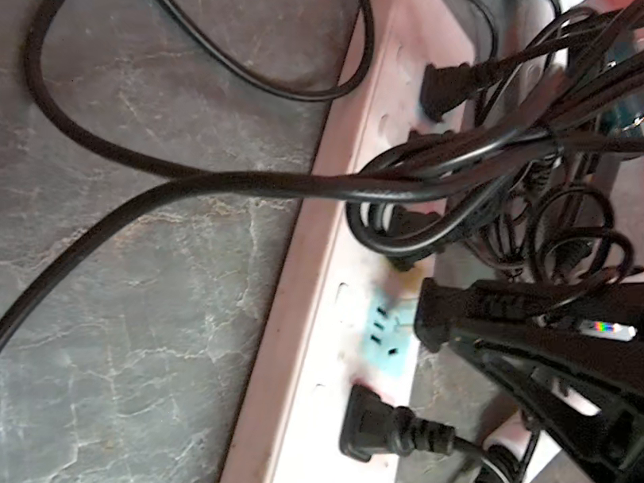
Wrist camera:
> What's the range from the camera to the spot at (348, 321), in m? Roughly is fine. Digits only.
0.23
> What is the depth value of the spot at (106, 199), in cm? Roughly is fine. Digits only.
19
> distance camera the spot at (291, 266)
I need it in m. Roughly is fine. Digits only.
0.24
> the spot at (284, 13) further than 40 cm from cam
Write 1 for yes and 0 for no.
0
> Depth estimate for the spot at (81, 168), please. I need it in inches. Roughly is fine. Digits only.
7
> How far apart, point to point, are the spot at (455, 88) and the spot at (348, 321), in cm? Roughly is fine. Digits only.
13
